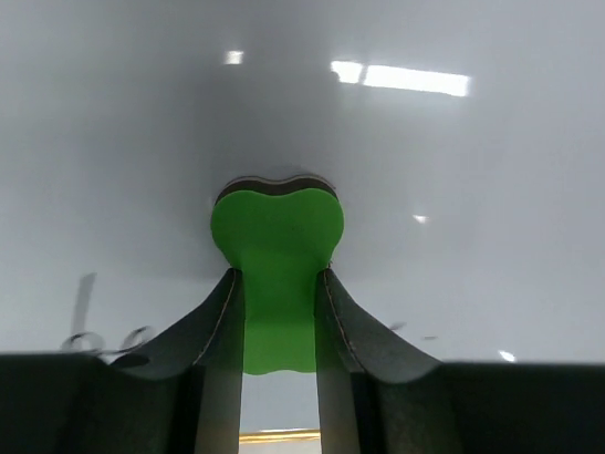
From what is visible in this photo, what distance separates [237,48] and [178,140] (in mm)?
34

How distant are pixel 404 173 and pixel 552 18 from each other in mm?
61

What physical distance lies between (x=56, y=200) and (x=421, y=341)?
146 millimetres

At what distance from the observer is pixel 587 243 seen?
161mm

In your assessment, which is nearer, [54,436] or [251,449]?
[54,436]

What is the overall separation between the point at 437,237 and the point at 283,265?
2.33 inches

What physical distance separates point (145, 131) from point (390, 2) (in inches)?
3.26

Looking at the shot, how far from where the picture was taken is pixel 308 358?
0.492 ft

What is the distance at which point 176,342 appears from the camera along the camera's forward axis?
83 mm

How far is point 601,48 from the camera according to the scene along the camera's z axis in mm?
133

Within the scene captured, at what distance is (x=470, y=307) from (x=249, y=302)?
8.9 cm

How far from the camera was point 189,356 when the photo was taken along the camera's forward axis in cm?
7.6

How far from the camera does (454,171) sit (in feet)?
0.480

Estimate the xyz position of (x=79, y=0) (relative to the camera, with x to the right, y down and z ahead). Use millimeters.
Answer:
(-63, -64, 118)

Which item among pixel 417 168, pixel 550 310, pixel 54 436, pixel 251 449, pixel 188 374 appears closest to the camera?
pixel 54 436

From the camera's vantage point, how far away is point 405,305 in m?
0.168

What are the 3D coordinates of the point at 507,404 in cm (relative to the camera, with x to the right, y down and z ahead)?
(1.5, 1.3, 3.2)

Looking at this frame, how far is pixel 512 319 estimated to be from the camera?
174 mm

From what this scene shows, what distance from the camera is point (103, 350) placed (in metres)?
0.170

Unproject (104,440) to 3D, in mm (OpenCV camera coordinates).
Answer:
(-19, 20, 40)

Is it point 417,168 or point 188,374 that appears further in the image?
point 417,168

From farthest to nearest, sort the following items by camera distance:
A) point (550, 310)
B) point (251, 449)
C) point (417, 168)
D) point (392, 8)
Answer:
point (251, 449), point (550, 310), point (417, 168), point (392, 8)

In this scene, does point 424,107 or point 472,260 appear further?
point 472,260
